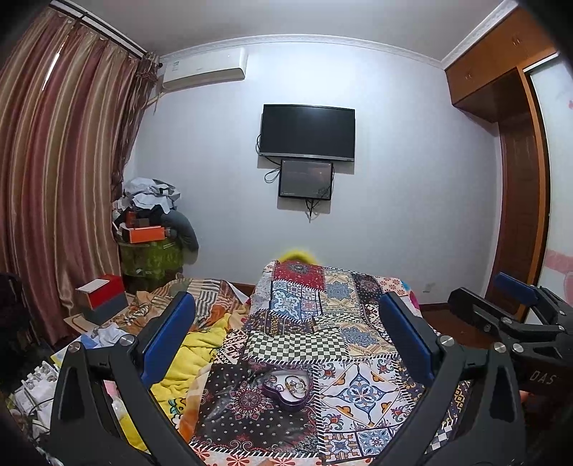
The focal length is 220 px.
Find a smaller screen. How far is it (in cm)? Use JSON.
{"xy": [306, 179], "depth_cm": 160.8}
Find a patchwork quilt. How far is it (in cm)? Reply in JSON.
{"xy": [333, 323], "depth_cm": 68.0}
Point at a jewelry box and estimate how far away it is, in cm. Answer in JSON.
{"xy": [287, 389], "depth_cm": 36.1}
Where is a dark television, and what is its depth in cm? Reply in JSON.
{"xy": [308, 133], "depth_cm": 156.0}
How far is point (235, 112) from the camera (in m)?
1.65
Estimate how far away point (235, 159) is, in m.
1.70
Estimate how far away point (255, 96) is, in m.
1.61
